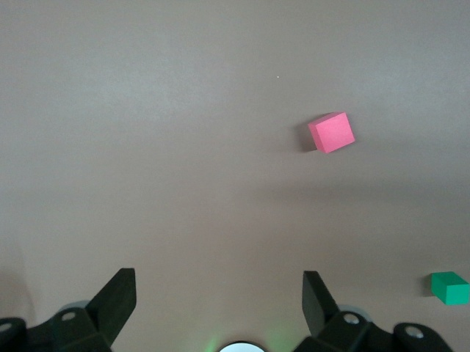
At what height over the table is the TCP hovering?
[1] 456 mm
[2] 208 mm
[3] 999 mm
1
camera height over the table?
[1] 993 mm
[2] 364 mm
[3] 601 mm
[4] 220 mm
3
